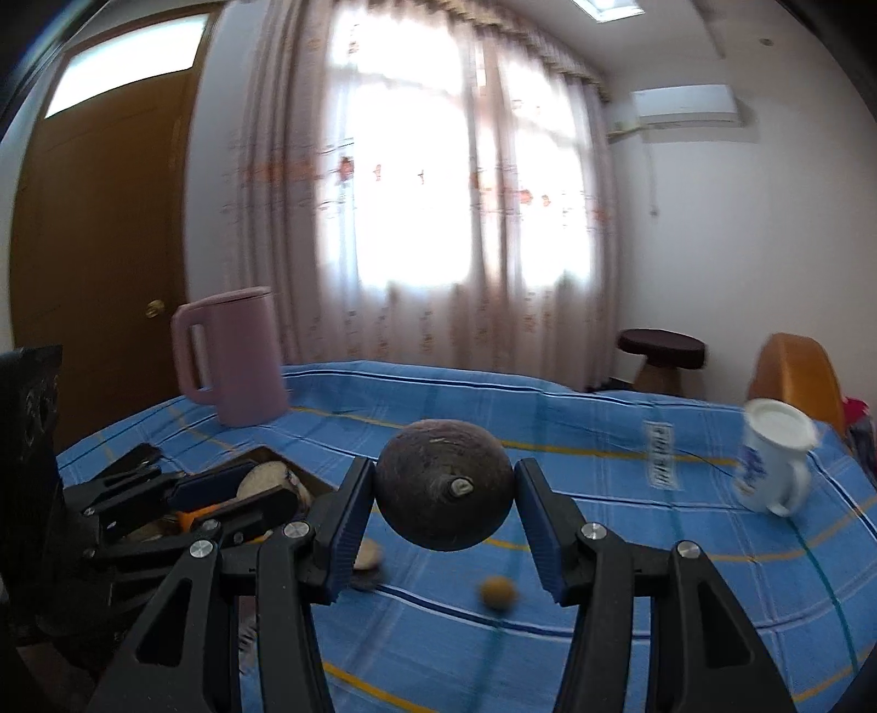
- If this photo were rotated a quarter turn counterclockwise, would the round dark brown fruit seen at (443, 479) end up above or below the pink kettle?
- above
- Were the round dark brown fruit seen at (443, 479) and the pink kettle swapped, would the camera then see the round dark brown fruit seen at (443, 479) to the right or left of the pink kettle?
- left
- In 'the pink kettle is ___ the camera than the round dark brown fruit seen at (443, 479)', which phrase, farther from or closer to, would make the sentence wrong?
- closer to
